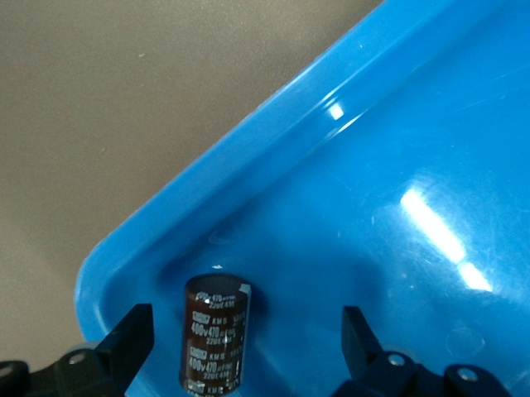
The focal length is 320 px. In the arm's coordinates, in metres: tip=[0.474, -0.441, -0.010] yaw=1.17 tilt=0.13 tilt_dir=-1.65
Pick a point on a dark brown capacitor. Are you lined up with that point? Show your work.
Dark brown capacitor: pixel (218, 298)
Spot straight below the gripper: (247, 323)
Error right in the picture ≈ -0.004 m
Error up in the picture ≈ 0.029 m
Picture right, in the arm's axes = (cos(yaw), sin(yaw)) = (cos(1.17), sin(1.17)) = (0.390, 0.921)
Picture up, in the arm's axes = (-sin(yaw), cos(yaw)) = (-0.921, 0.390)
Move = error right · picture right + error up · picture up = -0.004 · (0.390, 0.921) + 0.029 · (-0.921, 0.390) = (-0.028, 0.008) m
New position = tip + move = (0.474, -0.441) + (-0.028, 0.008) = (0.446, -0.433) m
Length of the move = √((-0.028)² + 0.008²) = 0.029 m
Lined up (within 0.02 m)? 0.029 ≥ 0.02, so no
